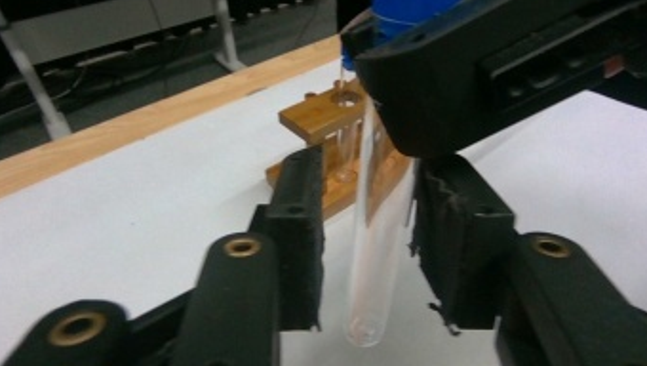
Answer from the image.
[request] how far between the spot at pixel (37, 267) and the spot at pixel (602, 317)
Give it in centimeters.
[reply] 34.5 centimeters
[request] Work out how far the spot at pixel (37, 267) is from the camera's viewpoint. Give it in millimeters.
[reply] 299 millimeters
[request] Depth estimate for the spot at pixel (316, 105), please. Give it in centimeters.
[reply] 28.3 centimeters
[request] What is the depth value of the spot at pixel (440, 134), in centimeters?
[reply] 8.3 centimeters
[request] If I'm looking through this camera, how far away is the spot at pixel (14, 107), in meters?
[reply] 1.730 meters
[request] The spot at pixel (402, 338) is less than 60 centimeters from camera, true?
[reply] Yes
